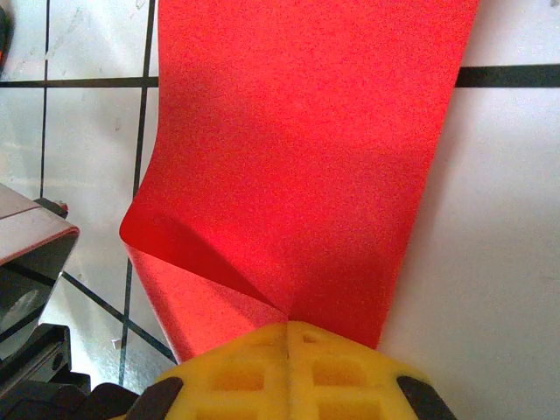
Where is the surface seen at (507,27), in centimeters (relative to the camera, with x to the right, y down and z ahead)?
(4.2, -3.4, 6.3)

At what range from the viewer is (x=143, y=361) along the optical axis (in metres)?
0.142

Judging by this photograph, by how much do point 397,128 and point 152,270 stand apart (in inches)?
4.00

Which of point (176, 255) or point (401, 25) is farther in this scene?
point (176, 255)

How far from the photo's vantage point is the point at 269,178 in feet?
0.304

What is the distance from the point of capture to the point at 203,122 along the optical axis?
10.7 cm

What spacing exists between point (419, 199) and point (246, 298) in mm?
56

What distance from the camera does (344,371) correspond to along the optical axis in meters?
0.071

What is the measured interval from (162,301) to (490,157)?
11.2 centimetres

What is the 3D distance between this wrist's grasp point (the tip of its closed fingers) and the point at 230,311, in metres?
0.021

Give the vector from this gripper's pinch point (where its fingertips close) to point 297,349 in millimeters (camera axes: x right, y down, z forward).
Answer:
(2, -5, -20)

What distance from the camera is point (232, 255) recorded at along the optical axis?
0.103m

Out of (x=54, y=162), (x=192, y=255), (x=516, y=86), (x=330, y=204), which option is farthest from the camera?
(x=54, y=162)

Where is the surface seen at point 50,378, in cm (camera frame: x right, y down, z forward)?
(-8.6, 6.2, 12.8)

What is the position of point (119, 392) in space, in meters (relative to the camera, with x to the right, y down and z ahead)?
(-0.052, 0.058, 0.111)

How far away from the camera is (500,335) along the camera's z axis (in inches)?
2.59

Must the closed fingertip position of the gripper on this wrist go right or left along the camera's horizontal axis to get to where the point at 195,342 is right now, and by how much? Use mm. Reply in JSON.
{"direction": "left", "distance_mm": 30}

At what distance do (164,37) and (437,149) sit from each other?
100 millimetres

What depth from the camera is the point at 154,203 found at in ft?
0.413

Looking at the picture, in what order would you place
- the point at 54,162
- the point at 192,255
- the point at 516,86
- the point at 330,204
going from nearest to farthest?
1. the point at 516,86
2. the point at 330,204
3. the point at 192,255
4. the point at 54,162

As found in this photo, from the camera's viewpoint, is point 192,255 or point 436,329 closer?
point 436,329

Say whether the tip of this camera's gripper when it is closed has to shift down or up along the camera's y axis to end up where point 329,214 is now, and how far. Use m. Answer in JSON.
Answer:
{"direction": "up", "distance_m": 0.034}

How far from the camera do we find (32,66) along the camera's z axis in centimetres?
20.0

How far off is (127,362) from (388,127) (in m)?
0.145

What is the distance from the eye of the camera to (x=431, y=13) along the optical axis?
0.068 metres

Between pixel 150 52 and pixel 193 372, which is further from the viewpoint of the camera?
pixel 150 52

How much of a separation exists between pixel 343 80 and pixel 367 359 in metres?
0.060
